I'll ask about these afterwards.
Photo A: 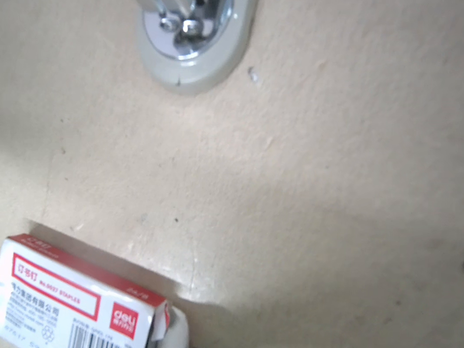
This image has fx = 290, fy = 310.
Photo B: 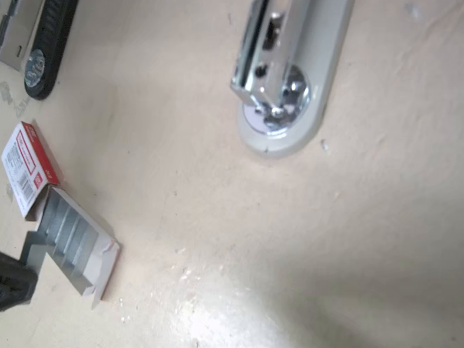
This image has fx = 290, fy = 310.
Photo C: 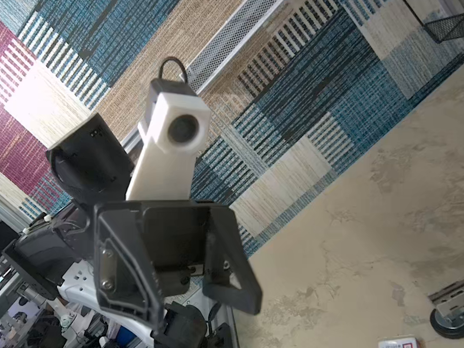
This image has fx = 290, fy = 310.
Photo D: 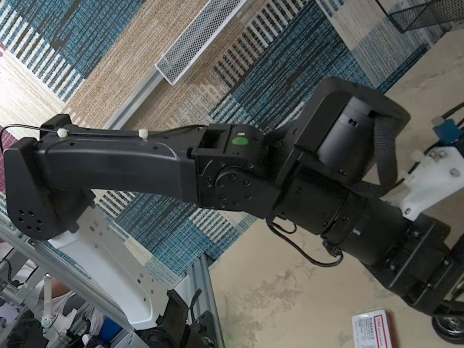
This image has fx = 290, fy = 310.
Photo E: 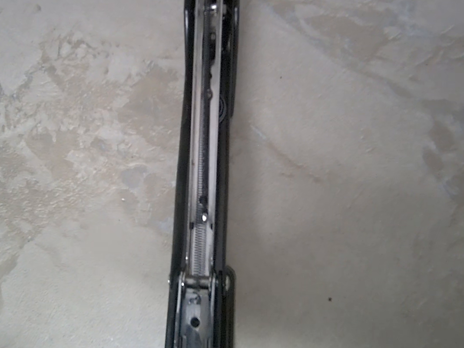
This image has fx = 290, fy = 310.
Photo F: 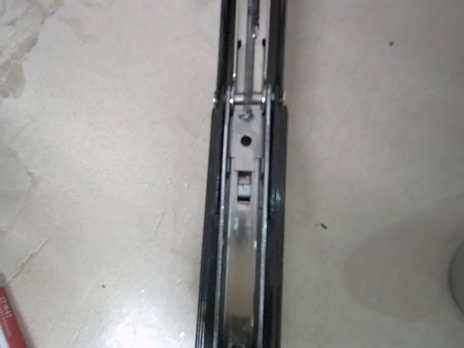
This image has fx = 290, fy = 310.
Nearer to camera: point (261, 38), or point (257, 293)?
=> point (257, 293)
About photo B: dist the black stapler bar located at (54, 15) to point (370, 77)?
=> about 8.9 inches
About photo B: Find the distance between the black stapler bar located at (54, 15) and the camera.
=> about 8.7 inches
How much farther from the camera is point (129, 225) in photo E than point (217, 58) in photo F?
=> 0.8 inches
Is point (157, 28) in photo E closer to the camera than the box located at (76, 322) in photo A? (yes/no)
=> no
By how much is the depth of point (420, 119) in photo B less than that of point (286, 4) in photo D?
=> 23.1 inches
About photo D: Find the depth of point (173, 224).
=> about 30.3 inches
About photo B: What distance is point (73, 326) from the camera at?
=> about 7.0 inches
